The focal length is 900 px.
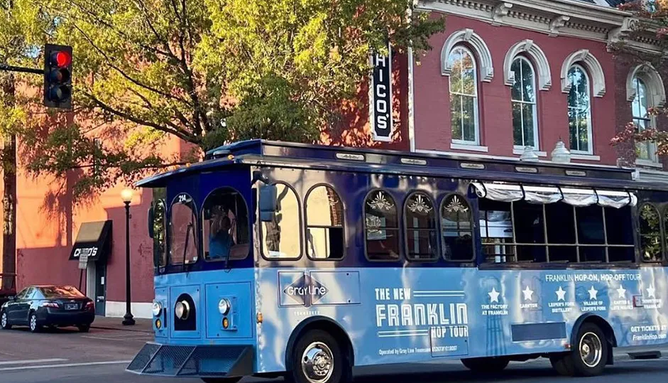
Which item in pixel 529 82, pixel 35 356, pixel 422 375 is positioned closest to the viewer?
pixel 422 375

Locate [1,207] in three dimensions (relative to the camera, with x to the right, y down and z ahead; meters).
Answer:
(-16.56, 0.81, 44.86)

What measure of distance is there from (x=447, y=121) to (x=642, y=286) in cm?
1048

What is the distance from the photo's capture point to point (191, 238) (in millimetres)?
12265

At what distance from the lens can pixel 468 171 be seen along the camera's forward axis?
45.5 feet

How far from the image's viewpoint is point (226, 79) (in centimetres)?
2062

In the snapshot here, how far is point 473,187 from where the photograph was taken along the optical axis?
13.6 m

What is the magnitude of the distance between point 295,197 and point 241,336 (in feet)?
6.25

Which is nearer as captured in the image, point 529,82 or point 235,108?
point 235,108

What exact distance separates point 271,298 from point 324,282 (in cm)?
84

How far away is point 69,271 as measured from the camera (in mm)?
39465

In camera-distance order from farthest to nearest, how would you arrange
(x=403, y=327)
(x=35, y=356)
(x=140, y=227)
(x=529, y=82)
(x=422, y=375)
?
(x=140, y=227) > (x=529, y=82) > (x=35, y=356) > (x=422, y=375) > (x=403, y=327)

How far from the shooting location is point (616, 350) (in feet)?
66.8

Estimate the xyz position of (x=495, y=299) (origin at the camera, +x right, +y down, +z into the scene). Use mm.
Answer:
(2430, 1627, 13636)

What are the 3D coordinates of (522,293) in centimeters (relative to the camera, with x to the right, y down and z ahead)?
(291, 158, 1401)

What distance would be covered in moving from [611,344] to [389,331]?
4.73 metres

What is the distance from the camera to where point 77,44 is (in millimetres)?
21437

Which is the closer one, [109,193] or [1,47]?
[1,47]

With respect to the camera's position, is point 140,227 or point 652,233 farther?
point 140,227

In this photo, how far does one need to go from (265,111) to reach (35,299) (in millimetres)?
12952

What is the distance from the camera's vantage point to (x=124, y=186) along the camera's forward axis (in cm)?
3381

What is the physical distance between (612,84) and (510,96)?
435cm

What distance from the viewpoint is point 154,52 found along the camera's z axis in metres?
22.0
